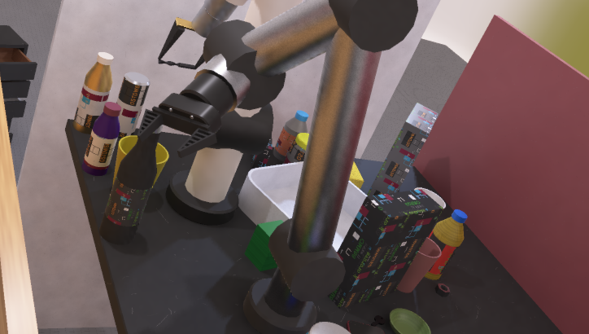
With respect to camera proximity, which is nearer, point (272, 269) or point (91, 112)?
point (272, 269)

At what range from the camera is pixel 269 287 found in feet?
3.640

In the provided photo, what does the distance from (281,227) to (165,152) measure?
0.984ft

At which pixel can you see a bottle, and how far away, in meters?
(102, 141), 1.252 meters

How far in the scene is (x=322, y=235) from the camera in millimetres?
1019

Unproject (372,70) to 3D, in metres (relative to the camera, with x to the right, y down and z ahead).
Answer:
(0.100, -0.124, 0.876)

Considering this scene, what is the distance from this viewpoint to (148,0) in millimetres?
1599

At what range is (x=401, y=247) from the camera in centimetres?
123.7

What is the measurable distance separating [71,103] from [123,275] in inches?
28.56

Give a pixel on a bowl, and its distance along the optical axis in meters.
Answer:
(409, 326), 1.263 meters

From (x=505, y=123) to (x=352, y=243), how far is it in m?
0.660

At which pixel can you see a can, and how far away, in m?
(131, 101), 1.394 m

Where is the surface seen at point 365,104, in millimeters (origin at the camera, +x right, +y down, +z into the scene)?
(95, -83, 910)

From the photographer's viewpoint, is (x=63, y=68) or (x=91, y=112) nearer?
(x=91, y=112)

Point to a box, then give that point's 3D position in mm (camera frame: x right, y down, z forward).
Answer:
[404, 151], at (252, -36, 1555)

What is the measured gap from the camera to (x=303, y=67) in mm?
1880

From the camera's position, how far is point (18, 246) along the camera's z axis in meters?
0.556

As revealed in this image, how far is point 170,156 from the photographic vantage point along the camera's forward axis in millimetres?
1451

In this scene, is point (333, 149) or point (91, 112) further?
point (91, 112)

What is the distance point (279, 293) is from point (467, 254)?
668 mm

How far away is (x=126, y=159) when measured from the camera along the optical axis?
1.089 m
